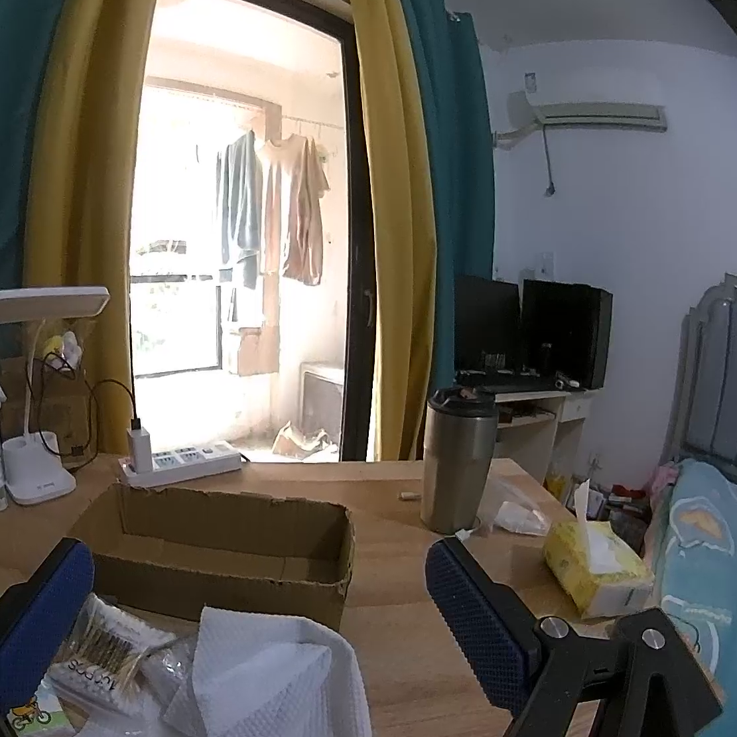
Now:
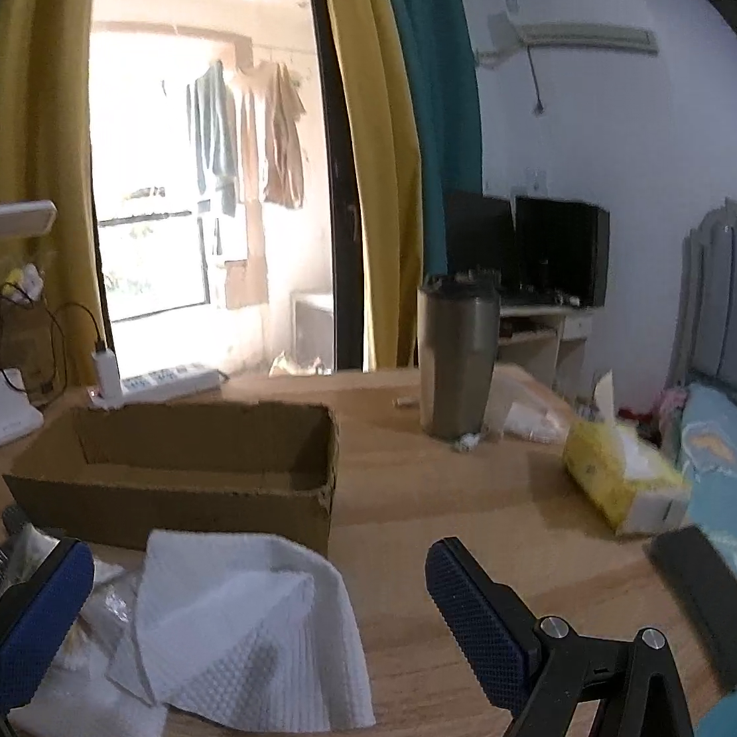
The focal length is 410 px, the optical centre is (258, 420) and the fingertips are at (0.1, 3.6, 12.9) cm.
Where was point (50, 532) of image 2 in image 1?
[107, 599]
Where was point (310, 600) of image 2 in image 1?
[327, 668]
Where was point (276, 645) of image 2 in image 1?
[301, 701]
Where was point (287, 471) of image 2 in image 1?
[305, 558]
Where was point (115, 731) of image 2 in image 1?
out of view
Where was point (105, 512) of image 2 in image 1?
[155, 586]
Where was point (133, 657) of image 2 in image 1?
[187, 706]
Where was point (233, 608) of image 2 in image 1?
[268, 671]
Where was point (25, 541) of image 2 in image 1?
[90, 607]
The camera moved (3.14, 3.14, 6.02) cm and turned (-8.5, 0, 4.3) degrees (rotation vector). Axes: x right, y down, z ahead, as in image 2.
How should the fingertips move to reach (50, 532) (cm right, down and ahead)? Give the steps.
Same point in image 1: (107, 599)
Lens distortion: too large to triangulate
Depth ≈ 26.8 cm
Right of the camera ≈ -15.4 cm
Down from the camera ≈ 8.3 cm
From the fingertips = (right, down, depth) - fingertips = (-15.4, 8.3, 26.8) - (0.1, 3.6, 12.9) = (-15.5, 4.7, 13.9) cm
Between the fingers? no
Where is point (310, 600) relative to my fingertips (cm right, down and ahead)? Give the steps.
Same point in image 1: (327, 668)
Lens distortion: too large to triangulate
Depth ≈ 20.3 cm
Right of the camera ≈ 2.8 cm
Down from the camera ≈ 9.6 cm
From the fingertips = (right, down, depth) - fingertips = (2.8, 9.6, 20.3) - (0.1, 3.6, 12.9) = (2.7, 6.0, 7.4) cm
Between the fingers? no
